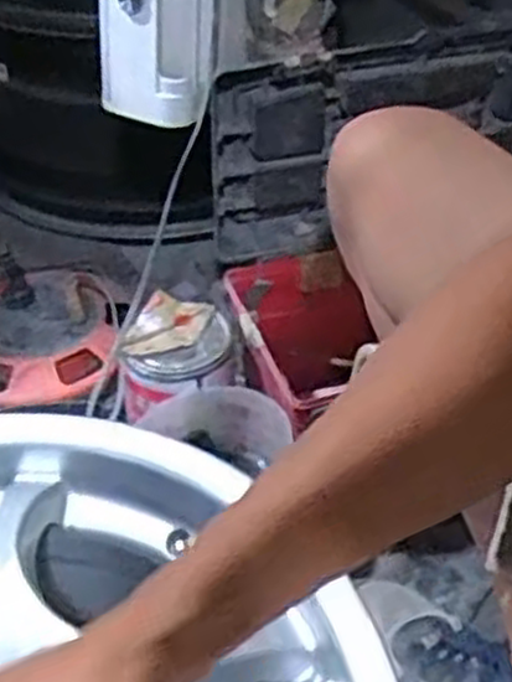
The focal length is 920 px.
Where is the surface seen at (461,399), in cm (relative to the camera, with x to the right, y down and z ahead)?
(8.4, 2.3, 38.2)

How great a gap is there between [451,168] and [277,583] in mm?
284

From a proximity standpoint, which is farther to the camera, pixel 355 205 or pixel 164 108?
pixel 164 108

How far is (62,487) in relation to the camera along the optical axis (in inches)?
24.63

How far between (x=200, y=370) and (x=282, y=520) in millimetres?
452

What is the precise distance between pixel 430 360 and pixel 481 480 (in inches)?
2.26

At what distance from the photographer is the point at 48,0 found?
995 millimetres

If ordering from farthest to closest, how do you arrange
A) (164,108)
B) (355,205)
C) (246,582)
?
(164,108)
(355,205)
(246,582)

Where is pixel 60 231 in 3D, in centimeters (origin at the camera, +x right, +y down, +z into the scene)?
(-24.9, -14.1, 117.4)

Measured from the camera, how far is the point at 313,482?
1.244ft

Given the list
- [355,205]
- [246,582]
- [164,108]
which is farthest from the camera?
[164,108]

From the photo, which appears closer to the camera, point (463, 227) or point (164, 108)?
point (463, 227)

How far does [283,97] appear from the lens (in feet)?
2.62

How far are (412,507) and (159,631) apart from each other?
0.11m

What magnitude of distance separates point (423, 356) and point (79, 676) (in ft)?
0.59

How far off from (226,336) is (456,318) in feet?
1.54

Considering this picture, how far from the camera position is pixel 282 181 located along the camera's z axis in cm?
86.7

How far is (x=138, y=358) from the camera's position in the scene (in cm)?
81.8

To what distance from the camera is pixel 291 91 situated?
79.8 centimetres

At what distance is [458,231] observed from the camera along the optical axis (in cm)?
56.6

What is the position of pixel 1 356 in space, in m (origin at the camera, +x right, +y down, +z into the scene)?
(-0.238, 0.012, 0.884)

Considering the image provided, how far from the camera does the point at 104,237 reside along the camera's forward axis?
3.858 feet
